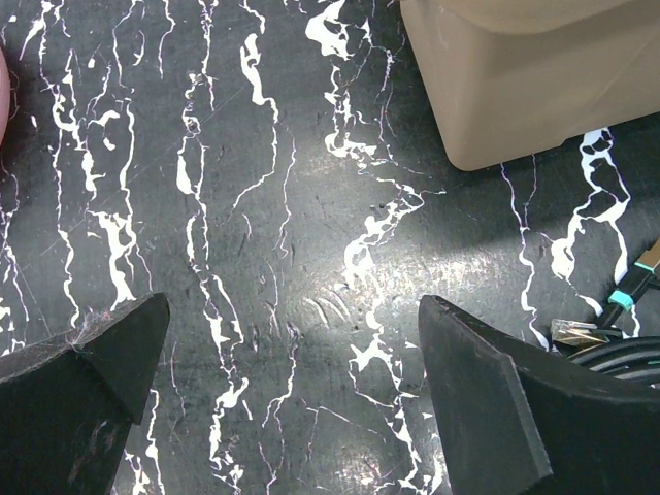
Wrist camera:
If you measured from the camera, would pixel 227,239 or pixel 479,137 be closer?

pixel 479,137

State how much farther from the camera pixel 265,413 is than pixel 40,423. [cm]

16.9

Checking: how far is pixel 194,259 from my camera right now (cm)?

27.2

distance from camera to pixel 573,308 (cm)?

23.0

How far does pixel 227,239 sit from pixel 479,137 (cm)?

15.3

From where this photo was taken, how far away is pixel 403,128 (cm)?

26.4

How far is pixel 40,423 from pixel 403,128 (cm)?

23.2

